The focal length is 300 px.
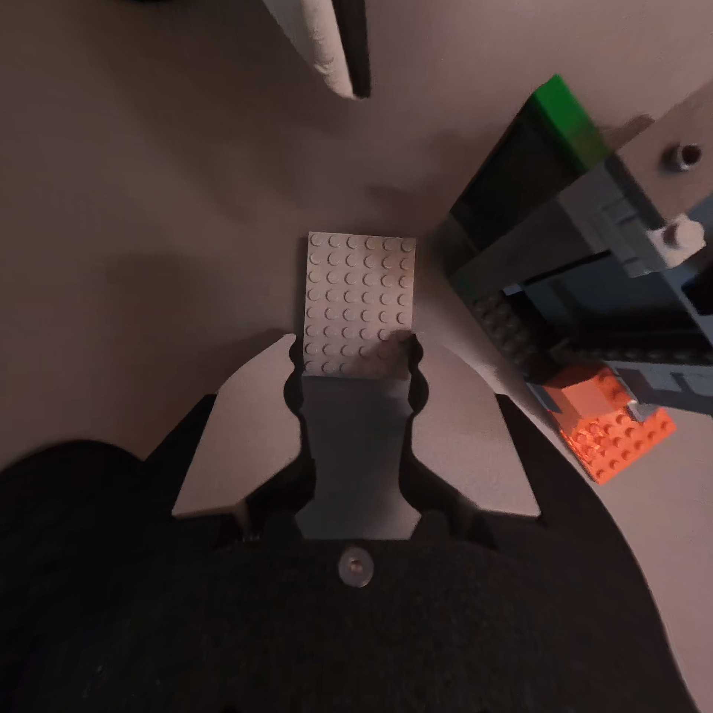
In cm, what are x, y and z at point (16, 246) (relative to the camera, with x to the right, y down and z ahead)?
(-16.4, -5.3, 14.5)

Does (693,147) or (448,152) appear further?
(448,152)

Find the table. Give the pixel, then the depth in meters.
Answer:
(154, 193), 0.145 meters

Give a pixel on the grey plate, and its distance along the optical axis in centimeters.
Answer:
[358,293], 13.9 centimeters

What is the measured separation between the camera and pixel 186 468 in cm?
7.0

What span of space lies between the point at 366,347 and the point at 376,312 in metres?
0.018

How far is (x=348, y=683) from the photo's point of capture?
38mm

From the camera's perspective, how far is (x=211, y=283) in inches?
5.78

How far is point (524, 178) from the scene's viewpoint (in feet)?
0.306

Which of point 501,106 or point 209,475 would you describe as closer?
point 209,475

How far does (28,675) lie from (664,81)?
40.2cm

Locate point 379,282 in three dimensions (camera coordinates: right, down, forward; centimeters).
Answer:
(1.1, -3.5, 14.0)

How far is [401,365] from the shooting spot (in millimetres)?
137

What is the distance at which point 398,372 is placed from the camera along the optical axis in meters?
0.136

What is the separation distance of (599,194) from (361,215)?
106mm

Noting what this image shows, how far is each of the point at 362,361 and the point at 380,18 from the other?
0.165 m

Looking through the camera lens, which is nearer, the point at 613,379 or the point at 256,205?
the point at 613,379

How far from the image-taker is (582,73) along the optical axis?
146mm

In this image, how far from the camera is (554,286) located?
0.380 ft
